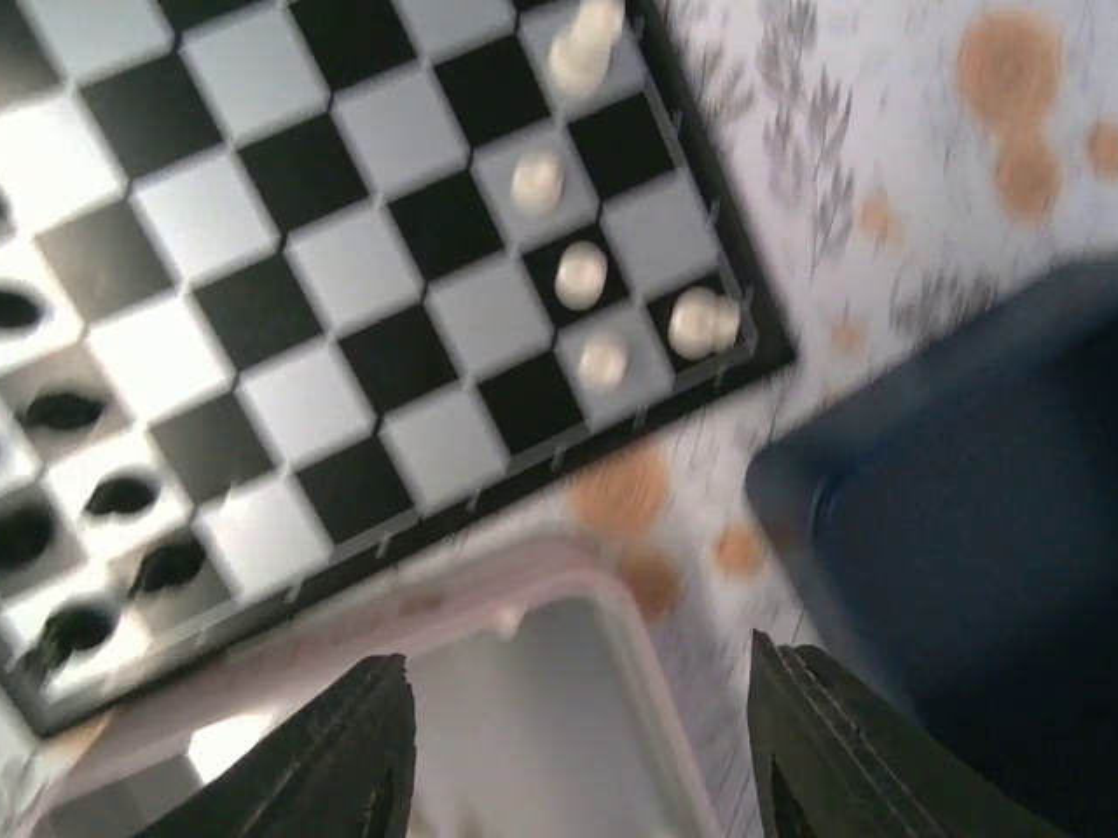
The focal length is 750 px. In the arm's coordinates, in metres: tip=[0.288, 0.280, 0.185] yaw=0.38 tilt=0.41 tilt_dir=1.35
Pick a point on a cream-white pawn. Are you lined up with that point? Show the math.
Cream-white pawn: at (582, 271)
Spot straight below the gripper: (489, 478)
Gap right in the image ≈ 0.032 m
Gap up in the image ≈ 0.068 m
Image right, in the arm's axes = (cos(yaw), sin(yaw)) = (cos(0.38), sin(0.38)) = (0.929, 0.371)
Image up, in the arm's axes = (-sin(yaw), cos(yaw)) = (-0.371, 0.929)
Move = gap right × image right + gap up × image up = 0.032 × (0.929, 0.371) + 0.068 × (-0.371, 0.929) = (0.005, 0.075) m
Target = tip + move = (0.288, 0.280) + (0.005, 0.075) = (0.293, 0.355) m
Distance to move = √(0.005² + 0.075²) = 0.075 m
Lined up (within 0.02 m)? 0.075 ≥ 0.02, so no
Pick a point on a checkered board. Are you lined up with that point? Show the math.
Checkered board: at (243, 156)
Spot straight below the gripper: (489, 478)
Gap right in the image ≈ -0.072 m
Gap up in the image ≈ 0.102 m
Image right, in the arm's axes = (cos(yaw), sin(yaw)) = (cos(0.38), sin(0.38)) = (0.929, 0.371)
Image up, in the arm's axes = (-sin(yaw), cos(yaw)) = (-0.371, 0.929)
Move = gap right × image right + gap up × image up = -0.072 × (0.929, 0.371) + 0.102 × (-0.371, 0.929) = (-0.105, 0.068) m
Target = tip + move = (0.288, 0.280) + (-0.105, 0.068) = (0.183, 0.348) m
Distance to move = √((-0.105)² + 0.068²) = 0.125 m
Lined up (within 0.02 m)? 0.125 ≥ 0.02, so no
